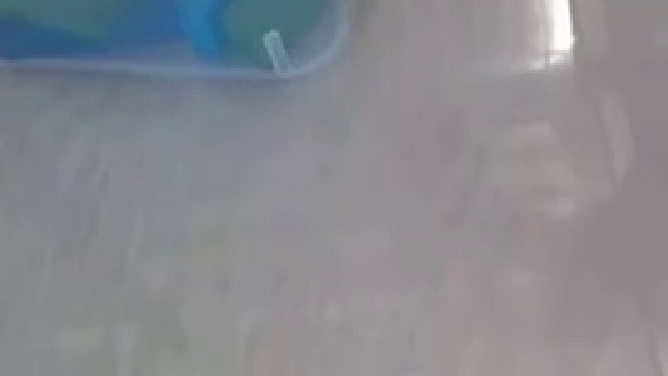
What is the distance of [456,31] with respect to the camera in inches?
13.03

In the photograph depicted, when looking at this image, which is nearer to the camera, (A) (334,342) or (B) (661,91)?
(A) (334,342)

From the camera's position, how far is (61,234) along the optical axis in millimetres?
307

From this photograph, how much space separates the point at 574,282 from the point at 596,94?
0.082 m

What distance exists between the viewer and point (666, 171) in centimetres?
26.8

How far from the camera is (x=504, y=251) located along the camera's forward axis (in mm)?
263

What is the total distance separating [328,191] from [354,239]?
0.075ft

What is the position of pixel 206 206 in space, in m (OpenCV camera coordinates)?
(-0.042, 0.007, 0.301)

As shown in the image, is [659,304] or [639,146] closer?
[659,304]

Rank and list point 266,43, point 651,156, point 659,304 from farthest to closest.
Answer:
point 266,43, point 651,156, point 659,304

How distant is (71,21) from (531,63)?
16.8 cm

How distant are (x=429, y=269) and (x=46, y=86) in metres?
0.179

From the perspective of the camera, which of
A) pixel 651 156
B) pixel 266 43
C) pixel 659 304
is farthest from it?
pixel 266 43

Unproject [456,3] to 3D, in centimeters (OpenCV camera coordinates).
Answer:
(5.1, -7.5, 34.0)

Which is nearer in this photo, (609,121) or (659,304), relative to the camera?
(659,304)

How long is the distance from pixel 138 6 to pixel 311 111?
0.222 feet

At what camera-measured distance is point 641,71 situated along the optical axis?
11.74 inches

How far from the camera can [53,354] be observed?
0.276 meters

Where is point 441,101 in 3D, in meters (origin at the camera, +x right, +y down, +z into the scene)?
(0.041, -0.032, 0.309)

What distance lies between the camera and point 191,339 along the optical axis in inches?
10.56

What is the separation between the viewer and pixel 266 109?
1.066 feet

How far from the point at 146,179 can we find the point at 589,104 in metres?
0.163

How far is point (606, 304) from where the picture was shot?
24.3 cm
